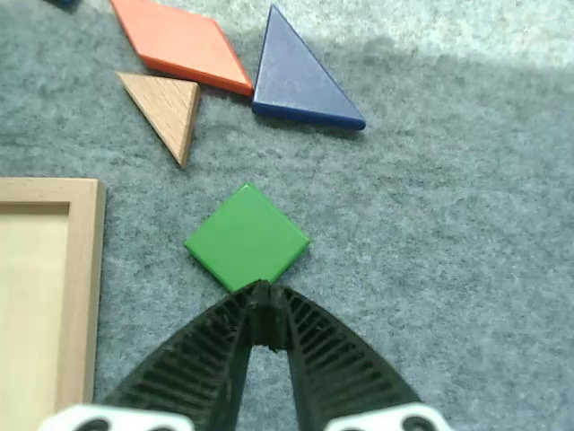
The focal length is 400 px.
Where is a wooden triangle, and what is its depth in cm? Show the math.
Location: (168, 101)
Opposite edges: (149, 120), (198, 85)
Apparent span = √((198 - 149)² + (120 - 85)²) = 60 px
Actual span ≈ 2.5 cm
Depth = focal length × actual span / apparent span = 400 × 2.5 / 60 = 16.7 cm
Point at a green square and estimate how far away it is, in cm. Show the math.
Location: (247, 242)
Opposite edges: (215, 212), (280, 275)
Apparent span = √((280 - 215)² + (275 - 212)²) = 91 px
Actual span ≈ 3.5 cm
Depth = focal length × actual span / apparent span = 400 × 3.5 / 91 = 15.4 cm
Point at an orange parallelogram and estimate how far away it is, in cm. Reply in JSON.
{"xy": [182, 44], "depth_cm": 17.0}
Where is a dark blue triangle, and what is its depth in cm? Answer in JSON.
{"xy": [296, 89], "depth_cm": 16.8}
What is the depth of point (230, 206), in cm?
15.9
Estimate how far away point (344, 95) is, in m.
0.169
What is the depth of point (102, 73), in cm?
17.5
